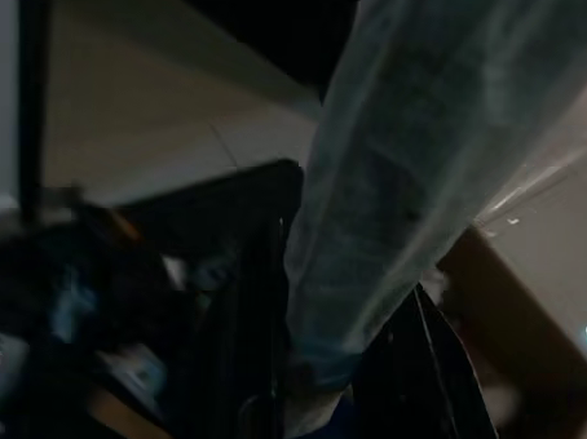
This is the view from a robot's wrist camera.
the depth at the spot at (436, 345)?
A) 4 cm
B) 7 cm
B
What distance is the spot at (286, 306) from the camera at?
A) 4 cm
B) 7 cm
B
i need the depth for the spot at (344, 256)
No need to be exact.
6 cm
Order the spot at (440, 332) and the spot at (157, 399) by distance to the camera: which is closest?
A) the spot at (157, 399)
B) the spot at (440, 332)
B
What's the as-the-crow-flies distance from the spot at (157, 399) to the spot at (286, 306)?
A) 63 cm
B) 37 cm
A
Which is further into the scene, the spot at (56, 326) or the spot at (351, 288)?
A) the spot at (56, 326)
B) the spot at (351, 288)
A
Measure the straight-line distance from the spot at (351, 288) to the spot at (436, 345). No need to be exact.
2 cm
